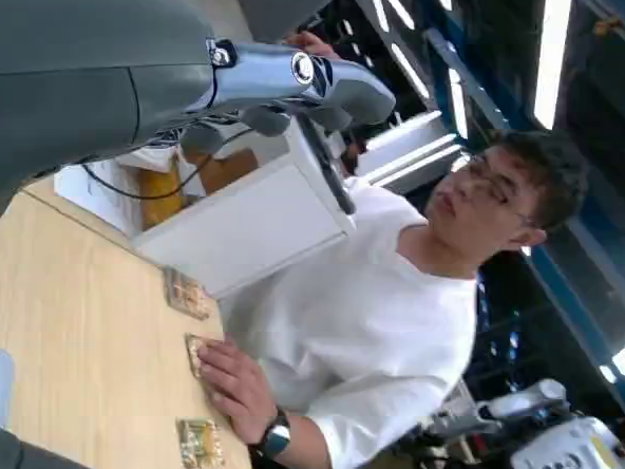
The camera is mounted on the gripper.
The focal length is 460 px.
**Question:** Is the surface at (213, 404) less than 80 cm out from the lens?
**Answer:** Yes.

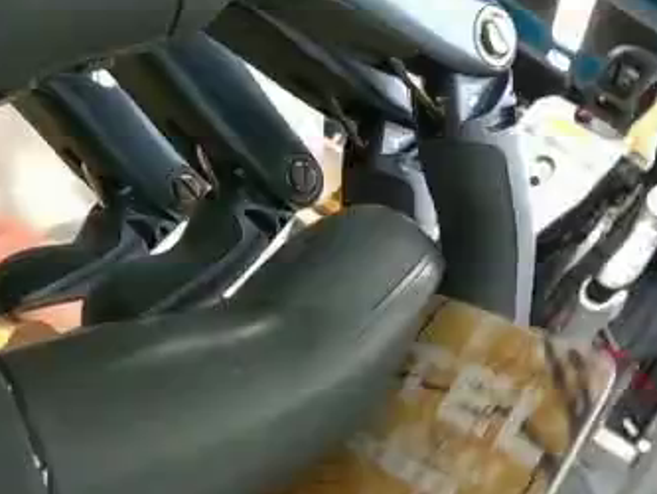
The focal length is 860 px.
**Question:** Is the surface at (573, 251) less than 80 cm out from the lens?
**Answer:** No.

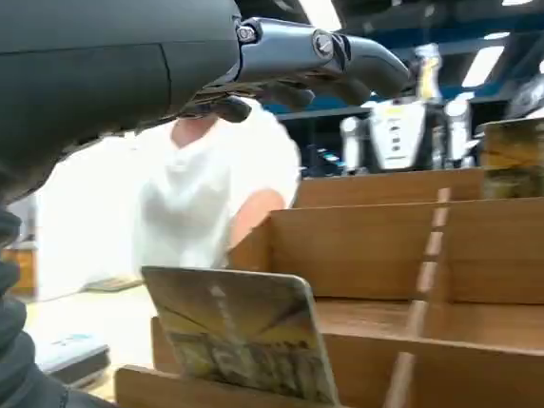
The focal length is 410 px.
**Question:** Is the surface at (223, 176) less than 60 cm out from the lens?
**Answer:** No.

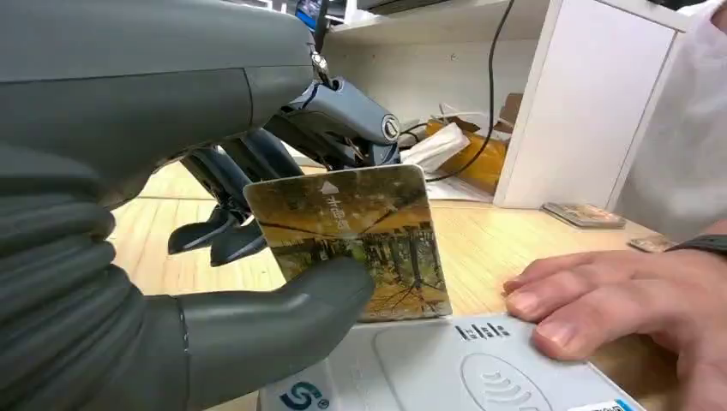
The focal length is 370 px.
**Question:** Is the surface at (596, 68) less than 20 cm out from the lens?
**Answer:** No.

